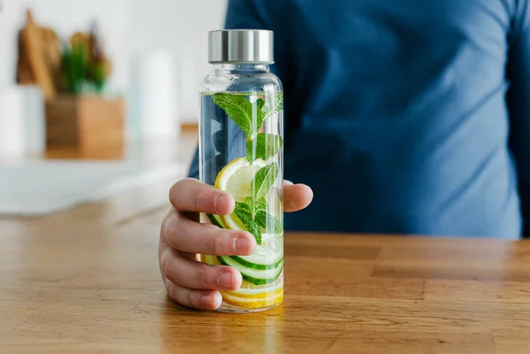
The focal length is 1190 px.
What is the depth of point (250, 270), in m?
0.90
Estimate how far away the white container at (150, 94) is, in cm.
411.1
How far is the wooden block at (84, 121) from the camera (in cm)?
330.3
